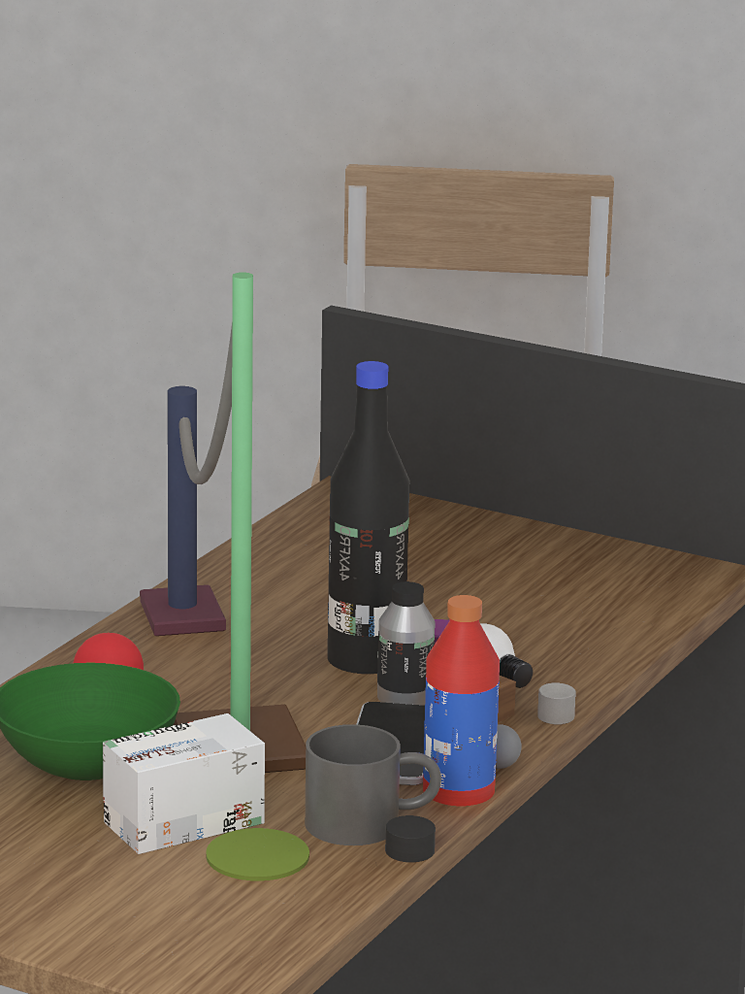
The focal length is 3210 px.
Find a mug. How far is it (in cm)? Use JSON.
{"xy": [358, 783], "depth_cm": 274.7}
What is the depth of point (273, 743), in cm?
291.8
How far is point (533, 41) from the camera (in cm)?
507.5
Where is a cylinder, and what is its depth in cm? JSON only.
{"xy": [556, 703], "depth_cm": 299.3}
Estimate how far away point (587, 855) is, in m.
3.584
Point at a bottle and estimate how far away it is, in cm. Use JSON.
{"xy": [462, 707], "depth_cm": 280.6}
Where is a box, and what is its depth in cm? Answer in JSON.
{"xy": [183, 782], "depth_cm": 274.4}
